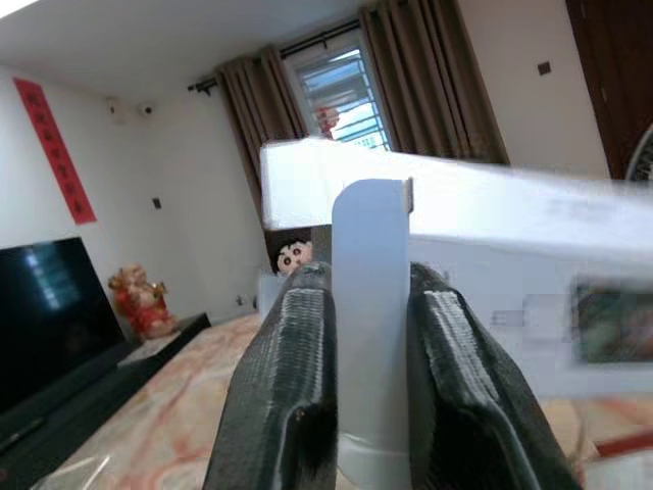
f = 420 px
Is the spot at [369, 281] less than 0.04 metres away from where the picture was taken? (Y/N)
Answer:
N
Is the spot at [516, 379] less than 0.05 metres away from where the picture was taken? (Y/N)
Answer:
N
Is the spot at [607, 337] less than 0.2 metres away from where the picture was taken? (Y/N)
Answer:
Y
Is the spot at [104, 430] less than 0.3 metres away from where the picture was taken? (Y/N)
Answer:
N
